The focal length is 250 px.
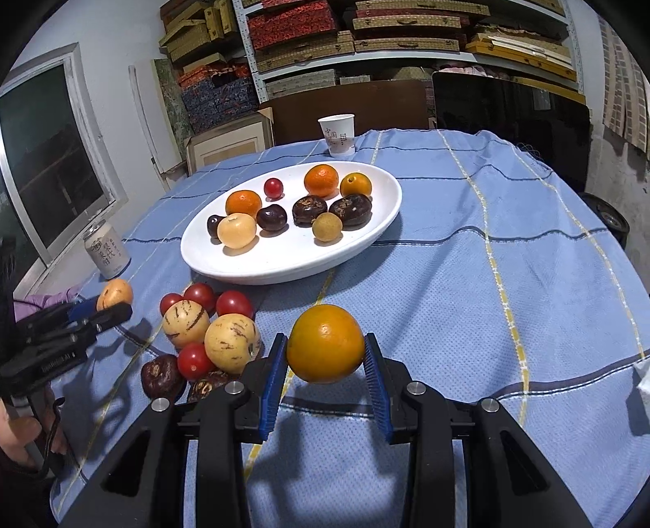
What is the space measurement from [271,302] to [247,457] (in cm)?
12.8

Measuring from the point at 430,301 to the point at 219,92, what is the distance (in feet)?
5.673

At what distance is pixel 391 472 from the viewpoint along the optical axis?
9.5cm

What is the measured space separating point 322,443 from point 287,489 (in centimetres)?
3.6

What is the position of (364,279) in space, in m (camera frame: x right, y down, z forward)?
(0.033, 0.013, 0.211)

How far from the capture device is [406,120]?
1.093 m

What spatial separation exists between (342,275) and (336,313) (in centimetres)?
10.8

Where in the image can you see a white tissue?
[643,386]

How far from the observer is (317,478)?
0.327 ft

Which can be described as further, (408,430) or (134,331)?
(134,331)

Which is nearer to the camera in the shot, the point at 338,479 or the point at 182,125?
the point at 338,479

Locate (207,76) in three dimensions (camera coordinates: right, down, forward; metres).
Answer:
(-0.762, -1.234, 1.182)

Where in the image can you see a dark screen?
(510, 115)

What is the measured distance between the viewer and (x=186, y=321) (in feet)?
0.557

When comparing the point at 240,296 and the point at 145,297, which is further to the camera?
the point at 145,297

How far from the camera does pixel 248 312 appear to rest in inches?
7.29

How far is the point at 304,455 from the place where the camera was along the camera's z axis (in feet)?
0.368

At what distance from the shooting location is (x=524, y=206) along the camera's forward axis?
0.800 feet

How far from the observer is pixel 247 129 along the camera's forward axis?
125.0 centimetres
